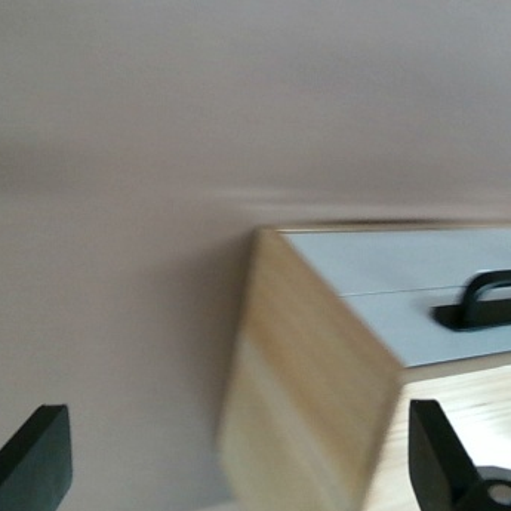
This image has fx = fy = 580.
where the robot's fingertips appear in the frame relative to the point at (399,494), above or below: above
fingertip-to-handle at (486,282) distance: 267 mm
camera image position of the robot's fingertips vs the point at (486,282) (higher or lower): lower
